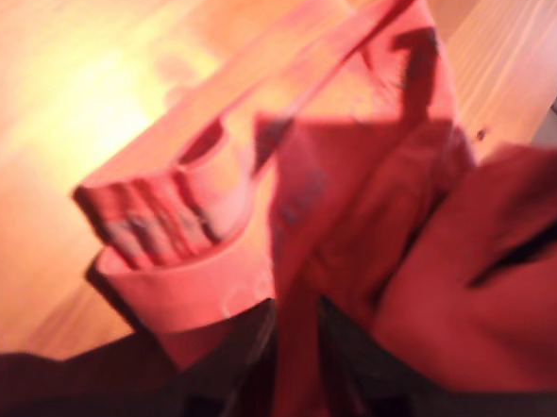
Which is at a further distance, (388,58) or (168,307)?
(388,58)

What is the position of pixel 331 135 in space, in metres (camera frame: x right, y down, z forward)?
(0.022, -0.030, 0.173)

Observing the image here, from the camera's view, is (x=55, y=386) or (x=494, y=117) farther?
(x=494, y=117)

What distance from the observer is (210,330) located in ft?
0.429

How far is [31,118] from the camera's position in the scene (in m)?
0.129

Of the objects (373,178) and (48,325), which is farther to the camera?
(373,178)

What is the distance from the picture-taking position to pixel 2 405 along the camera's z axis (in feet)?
0.407

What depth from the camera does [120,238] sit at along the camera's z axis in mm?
131

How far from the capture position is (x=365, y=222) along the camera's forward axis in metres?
0.174

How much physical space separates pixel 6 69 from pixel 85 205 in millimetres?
44

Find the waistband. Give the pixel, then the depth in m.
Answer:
(210, 298), 0.129 m

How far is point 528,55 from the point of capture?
0.876 feet

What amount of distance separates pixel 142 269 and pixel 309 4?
124mm

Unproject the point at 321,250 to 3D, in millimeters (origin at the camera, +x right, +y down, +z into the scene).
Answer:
(17, 17, 169)

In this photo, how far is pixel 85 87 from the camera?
0.136 metres

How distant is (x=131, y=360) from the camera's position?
14.2 centimetres

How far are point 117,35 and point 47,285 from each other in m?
0.082

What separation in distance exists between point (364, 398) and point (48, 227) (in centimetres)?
10.4
